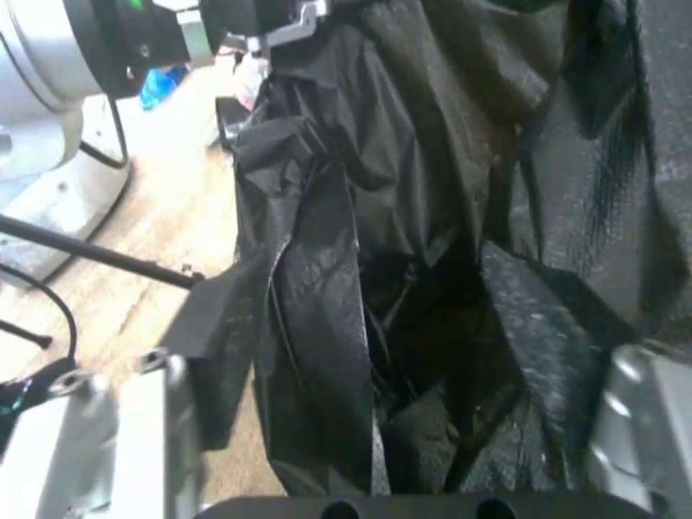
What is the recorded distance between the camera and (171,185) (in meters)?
1.20

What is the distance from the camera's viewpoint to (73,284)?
112.9 cm

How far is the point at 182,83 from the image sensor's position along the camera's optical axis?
5.451 ft

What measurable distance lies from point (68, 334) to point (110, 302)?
0.15m

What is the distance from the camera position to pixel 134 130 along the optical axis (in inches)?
63.50

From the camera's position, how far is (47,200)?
1149 mm

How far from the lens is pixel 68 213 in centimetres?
118.8

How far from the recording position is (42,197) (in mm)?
1140

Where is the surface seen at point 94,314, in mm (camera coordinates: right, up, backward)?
(-727, -120, -998)

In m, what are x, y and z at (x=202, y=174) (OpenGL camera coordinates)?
(-0.475, 0.207, -1.145)

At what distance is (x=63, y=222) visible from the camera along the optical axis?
3.871 ft

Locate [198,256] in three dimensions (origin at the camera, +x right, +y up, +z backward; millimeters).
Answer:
(-398, 4, -935)

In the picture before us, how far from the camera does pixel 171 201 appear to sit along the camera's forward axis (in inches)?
44.87

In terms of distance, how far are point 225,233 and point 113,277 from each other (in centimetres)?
41.1
